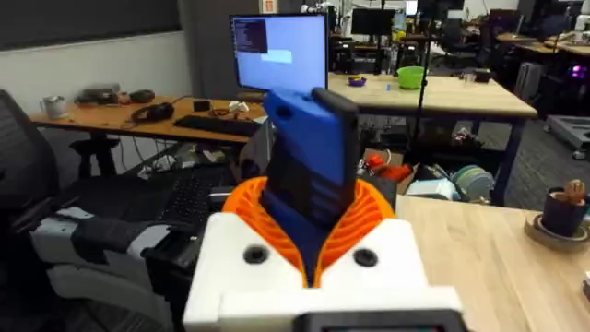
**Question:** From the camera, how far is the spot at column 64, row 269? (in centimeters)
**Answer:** The depth is 42.7 cm.

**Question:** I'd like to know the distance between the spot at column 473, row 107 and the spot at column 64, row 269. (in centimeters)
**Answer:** ~214.7 cm

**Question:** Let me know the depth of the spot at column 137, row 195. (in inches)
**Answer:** Looks like 33.9 in.

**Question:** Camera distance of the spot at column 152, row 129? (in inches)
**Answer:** Close to 58.6 in.

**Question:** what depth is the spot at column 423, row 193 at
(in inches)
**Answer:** 37.0 in, roughly.

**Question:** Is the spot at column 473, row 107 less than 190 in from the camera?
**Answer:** yes

